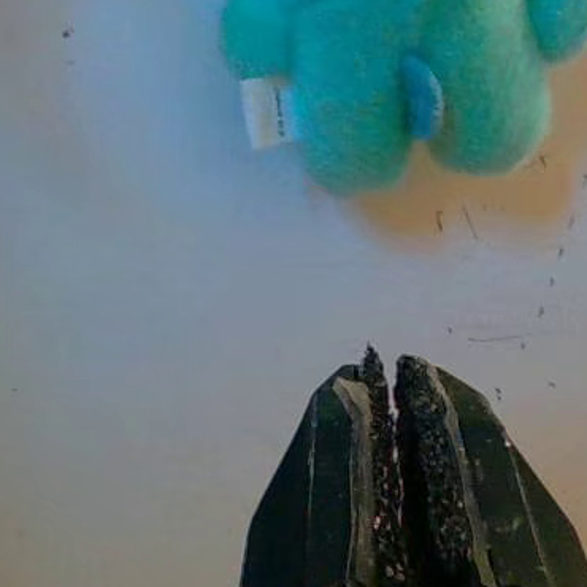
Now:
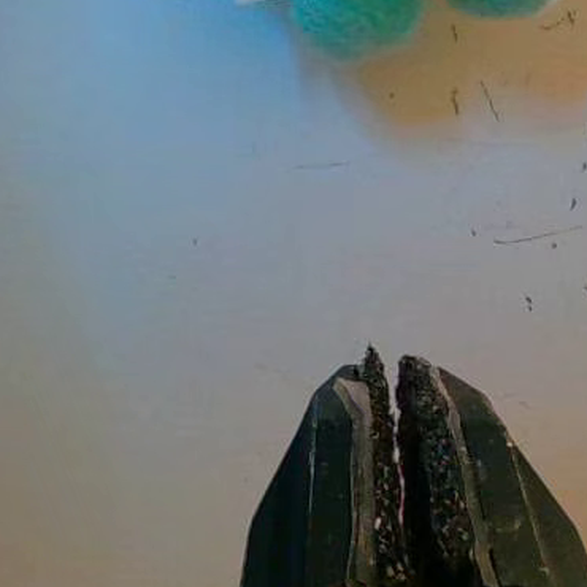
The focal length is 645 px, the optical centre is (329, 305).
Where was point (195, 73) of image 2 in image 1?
[215, 191]
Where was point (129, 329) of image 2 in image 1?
[143, 395]
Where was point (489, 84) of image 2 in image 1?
[469, 213]
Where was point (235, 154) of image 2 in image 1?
[245, 257]
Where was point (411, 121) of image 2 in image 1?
[400, 239]
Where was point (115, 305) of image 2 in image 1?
[132, 375]
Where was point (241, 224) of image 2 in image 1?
[247, 314]
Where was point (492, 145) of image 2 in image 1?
[471, 261]
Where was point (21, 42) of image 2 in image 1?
[68, 159]
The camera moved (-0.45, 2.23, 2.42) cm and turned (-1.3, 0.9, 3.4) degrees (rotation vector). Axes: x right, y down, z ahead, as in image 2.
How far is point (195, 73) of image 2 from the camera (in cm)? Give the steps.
In image 1: (215, 191)
Lens distortion: small
Without the rotation = (215, 191) rotated by (1.3, -0.9, -3.4) degrees = (197, 183)
Parallax in y = 183 - 73 = 110 px
Pixels from centre = 183 - 305 = -122 px
Depth = (focal length * move down - pixels from centre * move ahead) / parallax = (645 * 2.23 - (-122) * 2.42) / 110 = (1438.35 - (-295.24)) / 110 = 1733.59 / 110 = 15.8 cm
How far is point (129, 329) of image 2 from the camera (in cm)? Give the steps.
In image 1: (143, 395)
Lens distortion: small
Without the rotation = (143, 395) rotated by (1.3, -0.9, -3.4) degrees = (138, 392)
Parallax in y = 392 - 329 = 63 px
Pixels from centre = 392 - 305 = 87 px
Depth = (focal length * move down - pixels from centre * move ahead) / parallax = (645 * 2.23 - 87 * 2.42) / 63 = (1438.35 - 210.54) / 63 = 1227.81 / 63 = 19.5 cm
